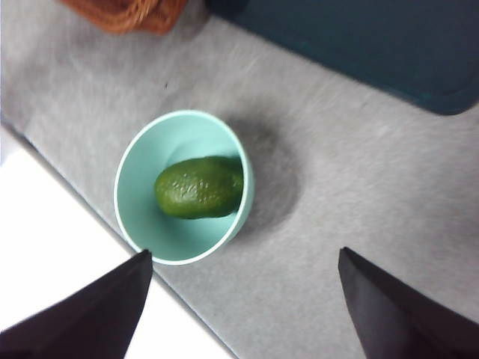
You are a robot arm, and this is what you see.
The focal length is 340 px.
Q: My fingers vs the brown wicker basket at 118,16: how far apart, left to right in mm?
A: 115 millimeters to the left
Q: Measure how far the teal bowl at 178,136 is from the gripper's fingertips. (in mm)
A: about 196 millimeters
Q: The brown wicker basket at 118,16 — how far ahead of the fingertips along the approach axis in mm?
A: about 235 millimeters
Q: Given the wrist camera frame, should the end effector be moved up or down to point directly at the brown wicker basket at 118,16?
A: up
